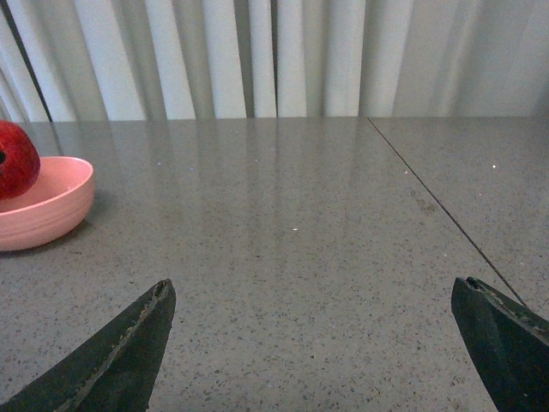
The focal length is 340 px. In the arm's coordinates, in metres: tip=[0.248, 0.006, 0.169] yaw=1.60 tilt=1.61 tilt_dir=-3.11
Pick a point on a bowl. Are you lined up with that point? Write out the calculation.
Bowl: pixel (42, 207)
Going straight down, the gripper lands: below the picture
Error right in the picture: about -0.207 m
Error up in the picture: about 0.175 m
Picture right, in the arm's axes = (cos(yaw), sin(yaw)) = (cos(1.60), sin(1.60)) = (-0.029, 1.000)
Picture up, in the arm's axes = (-sin(yaw), cos(yaw)) = (-1.000, -0.029)
Move = error right * picture right + error up * picture up = -0.207 * (-0.029, 1.000) + 0.175 * (-1.000, -0.029) = (-0.169, -0.212) m
Target = tip + move = (0.248, 0.006) + (-0.169, -0.212) = (0.079, -0.206) m
Length of the move = sqrt((-0.169)^2 + (-0.212)^2) = 0.271 m
Lined up (within 0.02 m)? 0.271 >= 0.02, so no
